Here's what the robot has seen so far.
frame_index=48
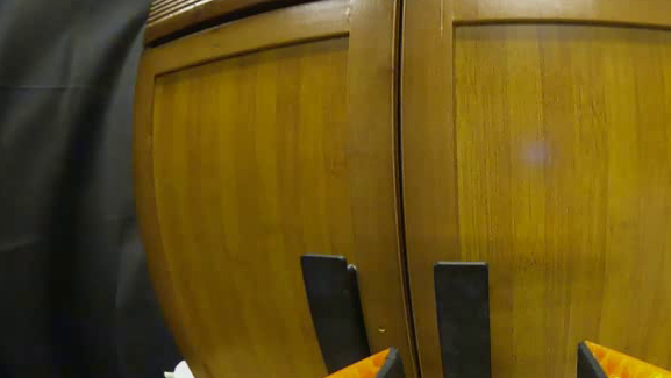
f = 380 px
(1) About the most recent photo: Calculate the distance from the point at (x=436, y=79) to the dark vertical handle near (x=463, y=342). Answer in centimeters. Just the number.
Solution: 18.7
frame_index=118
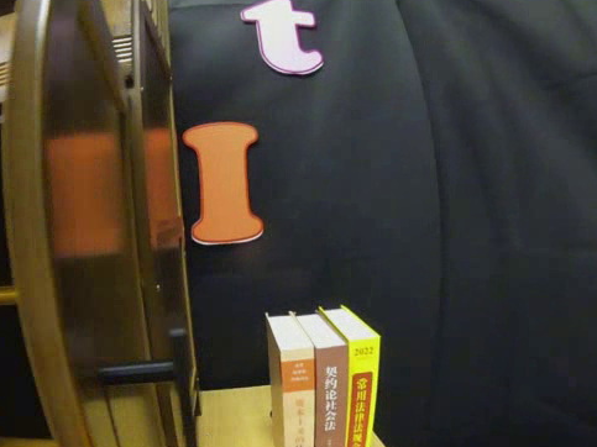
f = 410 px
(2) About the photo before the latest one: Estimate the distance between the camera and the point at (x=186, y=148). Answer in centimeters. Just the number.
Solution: 30.7
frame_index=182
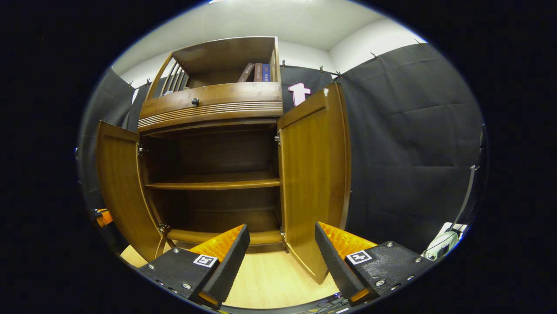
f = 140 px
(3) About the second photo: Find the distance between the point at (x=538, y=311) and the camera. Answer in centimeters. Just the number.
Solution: 79.9
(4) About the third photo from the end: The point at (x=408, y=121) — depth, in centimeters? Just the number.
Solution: 22.2
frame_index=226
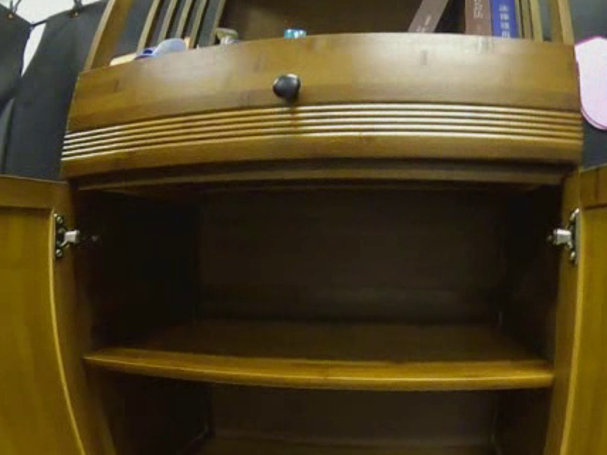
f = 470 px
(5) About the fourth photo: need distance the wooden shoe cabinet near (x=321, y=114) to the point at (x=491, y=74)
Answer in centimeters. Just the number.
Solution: 17.7
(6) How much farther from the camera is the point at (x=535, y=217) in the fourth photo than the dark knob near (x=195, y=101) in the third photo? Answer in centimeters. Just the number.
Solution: 17.9
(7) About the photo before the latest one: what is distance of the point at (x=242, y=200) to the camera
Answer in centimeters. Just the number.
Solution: 86.4
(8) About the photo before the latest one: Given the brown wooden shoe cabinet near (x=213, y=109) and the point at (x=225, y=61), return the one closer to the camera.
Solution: brown wooden shoe cabinet near (x=213, y=109)
